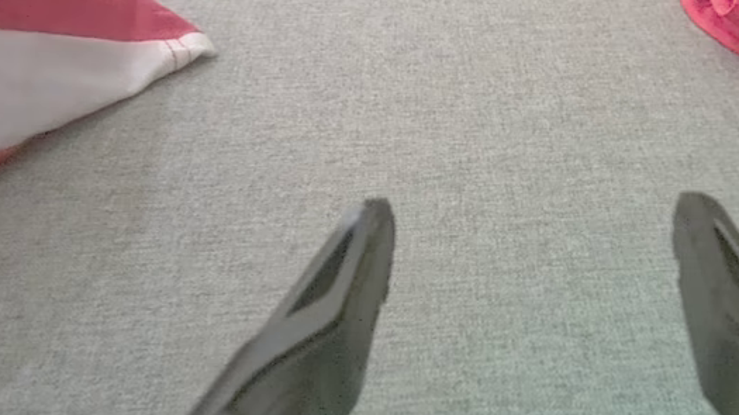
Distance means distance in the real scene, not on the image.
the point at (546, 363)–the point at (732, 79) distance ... 13.5cm
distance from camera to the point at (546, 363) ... 16.6cm
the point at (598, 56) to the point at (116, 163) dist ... 16.9cm
